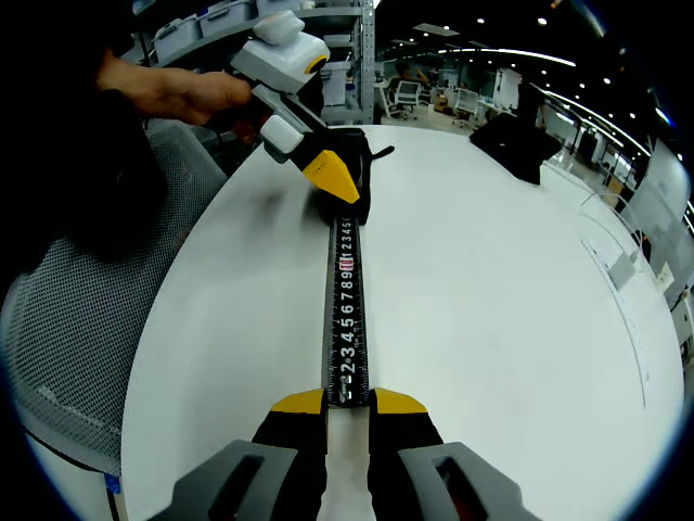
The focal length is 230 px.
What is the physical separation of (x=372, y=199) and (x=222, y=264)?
17.8cm

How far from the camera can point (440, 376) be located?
13.3cm

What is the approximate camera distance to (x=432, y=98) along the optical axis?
11.960ft

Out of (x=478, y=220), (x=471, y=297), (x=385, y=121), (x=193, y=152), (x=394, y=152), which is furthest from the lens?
(x=385, y=121)

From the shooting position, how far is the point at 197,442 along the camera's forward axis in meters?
0.097

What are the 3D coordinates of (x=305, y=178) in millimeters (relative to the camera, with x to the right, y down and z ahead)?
(-62, -136, 298)

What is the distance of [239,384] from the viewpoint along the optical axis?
0.128 m

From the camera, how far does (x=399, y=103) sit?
328.0 cm

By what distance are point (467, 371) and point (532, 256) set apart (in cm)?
17.2

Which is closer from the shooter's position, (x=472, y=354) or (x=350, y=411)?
(x=350, y=411)

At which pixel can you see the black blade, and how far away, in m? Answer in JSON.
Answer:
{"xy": [347, 320], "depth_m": 0.138}

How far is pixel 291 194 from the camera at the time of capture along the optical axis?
269 millimetres

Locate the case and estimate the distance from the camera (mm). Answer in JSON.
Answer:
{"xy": [352, 163], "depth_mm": 187}

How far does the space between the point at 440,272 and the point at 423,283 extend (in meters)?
0.022

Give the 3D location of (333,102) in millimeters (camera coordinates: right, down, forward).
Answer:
(-82, -887, 930)

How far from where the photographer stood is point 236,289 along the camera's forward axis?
6.99 inches

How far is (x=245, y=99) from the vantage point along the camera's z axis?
0.146 meters

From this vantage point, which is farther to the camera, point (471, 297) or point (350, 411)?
point (471, 297)

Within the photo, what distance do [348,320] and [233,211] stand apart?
21.5 centimetres
